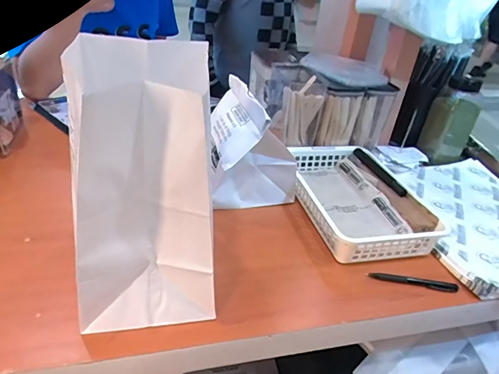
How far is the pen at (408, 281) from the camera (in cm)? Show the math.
Edge pixels: (367, 275), (458, 289)
Real size parallel to the image plane ≈ 13.7 cm
Size in pixels = √((458 − 367)² + (289 − 275)²) = 92 px
Focal length ≈ 400 px
Depth = focal length × real size / size in pixels = 400 × 13.7 / 92 = 59.6 cm
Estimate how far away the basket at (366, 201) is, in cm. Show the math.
Edge pixels: (290, 147), (406, 258)
Real size parallel to the image plane ≈ 29.3 cm
Size in pixels = √((406 − 290)² + (258 − 147)²) = 161 px
Depth = focal length × real size / size in pixels = 400 × 29.3 / 161 = 72.8 cm
